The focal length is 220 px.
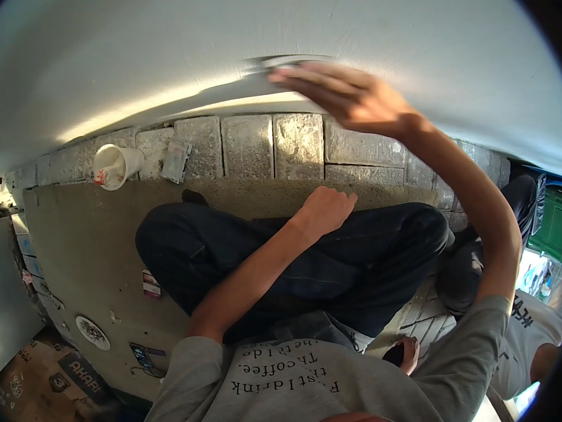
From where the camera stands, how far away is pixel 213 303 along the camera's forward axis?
12.30 inches

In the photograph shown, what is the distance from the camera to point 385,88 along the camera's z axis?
0.191m

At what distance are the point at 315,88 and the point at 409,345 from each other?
81.8 cm

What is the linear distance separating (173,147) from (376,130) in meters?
0.382

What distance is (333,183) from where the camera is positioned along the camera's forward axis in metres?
0.466

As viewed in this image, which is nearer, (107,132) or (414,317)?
(107,132)

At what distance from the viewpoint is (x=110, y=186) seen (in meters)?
0.327

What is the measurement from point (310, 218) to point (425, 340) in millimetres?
906

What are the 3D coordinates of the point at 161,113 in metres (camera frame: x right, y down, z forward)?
(-0.248, -0.210, 0.372)

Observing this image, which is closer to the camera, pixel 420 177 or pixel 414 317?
pixel 420 177

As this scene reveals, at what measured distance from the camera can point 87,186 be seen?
16.39 inches

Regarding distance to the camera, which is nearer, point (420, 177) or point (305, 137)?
point (305, 137)

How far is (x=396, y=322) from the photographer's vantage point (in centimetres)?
60.3

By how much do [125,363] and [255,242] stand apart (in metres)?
0.941

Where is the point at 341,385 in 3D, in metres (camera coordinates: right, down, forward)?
(0.089, 0.230, 0.211)

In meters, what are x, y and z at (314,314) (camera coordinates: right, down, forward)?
(0.074, 0.212, 0.407)

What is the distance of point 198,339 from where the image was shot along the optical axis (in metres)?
0.260

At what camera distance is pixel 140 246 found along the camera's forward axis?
26.7 cm

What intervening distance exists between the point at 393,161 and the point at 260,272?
0.395 m

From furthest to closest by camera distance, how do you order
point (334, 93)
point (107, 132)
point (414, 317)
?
point (414, 317) > point (107, 132) > point (334, 93)

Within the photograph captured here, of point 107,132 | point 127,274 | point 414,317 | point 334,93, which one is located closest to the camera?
point 334,93

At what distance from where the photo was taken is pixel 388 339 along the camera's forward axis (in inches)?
24.40

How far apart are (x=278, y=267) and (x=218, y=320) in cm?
12.8
